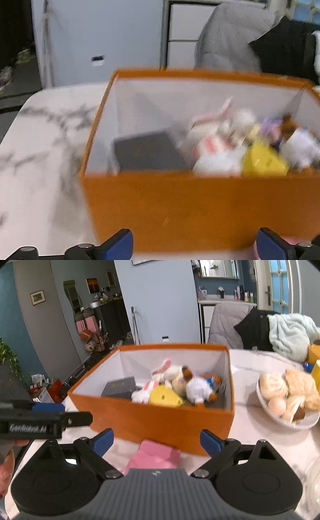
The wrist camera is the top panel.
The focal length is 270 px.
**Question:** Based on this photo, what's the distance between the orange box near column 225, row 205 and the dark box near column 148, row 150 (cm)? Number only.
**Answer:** 11.3

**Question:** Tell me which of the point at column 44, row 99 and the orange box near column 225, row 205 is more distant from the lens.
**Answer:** point at column 44, row 99

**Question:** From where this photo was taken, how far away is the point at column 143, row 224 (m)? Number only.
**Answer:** 0.206

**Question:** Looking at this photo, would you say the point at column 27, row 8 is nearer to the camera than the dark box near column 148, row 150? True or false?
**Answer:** False

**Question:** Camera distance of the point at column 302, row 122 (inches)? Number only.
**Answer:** 13.7

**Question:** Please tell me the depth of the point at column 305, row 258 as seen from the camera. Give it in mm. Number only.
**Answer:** 74

